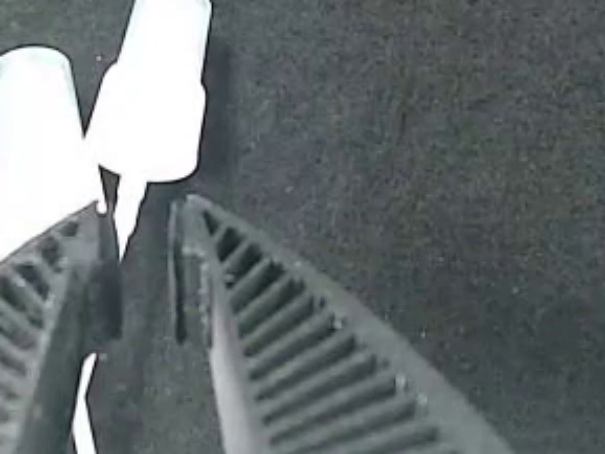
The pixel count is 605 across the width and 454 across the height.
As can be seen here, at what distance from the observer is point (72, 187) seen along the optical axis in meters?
0.18

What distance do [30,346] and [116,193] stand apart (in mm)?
99

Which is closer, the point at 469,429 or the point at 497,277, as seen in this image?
the point at 469,429

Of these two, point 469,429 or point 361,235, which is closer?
point 469,429

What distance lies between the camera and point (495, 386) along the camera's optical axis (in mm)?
196

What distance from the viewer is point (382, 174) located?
0.21m

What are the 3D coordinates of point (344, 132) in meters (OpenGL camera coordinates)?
(0.009, 0.021, -0.214)

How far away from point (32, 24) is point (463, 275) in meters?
0.11

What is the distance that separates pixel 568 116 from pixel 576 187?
0.02 metres

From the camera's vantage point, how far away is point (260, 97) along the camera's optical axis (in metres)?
0.21

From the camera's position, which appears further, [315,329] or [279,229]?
[279,229]

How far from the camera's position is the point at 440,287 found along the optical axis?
0.665 feet

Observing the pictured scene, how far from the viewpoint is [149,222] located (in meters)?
0.20

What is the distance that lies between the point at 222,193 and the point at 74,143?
34mm

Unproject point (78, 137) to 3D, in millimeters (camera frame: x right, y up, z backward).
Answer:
(-47, 19, -195)

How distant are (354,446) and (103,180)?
0.388ft

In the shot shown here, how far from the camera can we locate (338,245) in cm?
20.4

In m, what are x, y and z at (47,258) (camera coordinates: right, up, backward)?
(-0.034, -0.004, -0.125)

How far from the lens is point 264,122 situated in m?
0.21

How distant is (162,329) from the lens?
193 millimetres

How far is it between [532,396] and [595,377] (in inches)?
0.52
